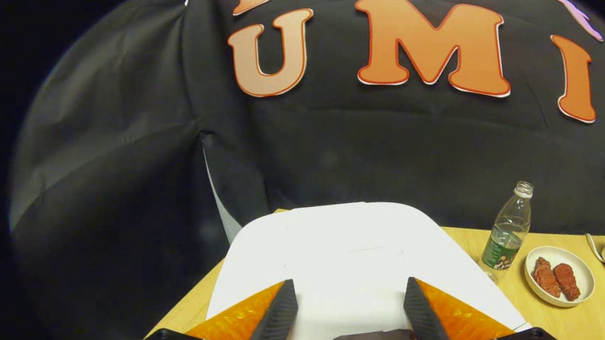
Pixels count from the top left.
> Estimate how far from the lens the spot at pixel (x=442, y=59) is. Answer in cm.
39.0 cm.
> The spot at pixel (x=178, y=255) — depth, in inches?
29.1 in.
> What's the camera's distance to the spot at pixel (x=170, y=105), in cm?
70.6 cm.
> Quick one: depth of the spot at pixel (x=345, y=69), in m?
0.509 m.
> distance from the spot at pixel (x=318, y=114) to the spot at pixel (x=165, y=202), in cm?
60.1 cm.
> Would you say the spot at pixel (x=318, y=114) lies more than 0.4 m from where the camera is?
Yep.
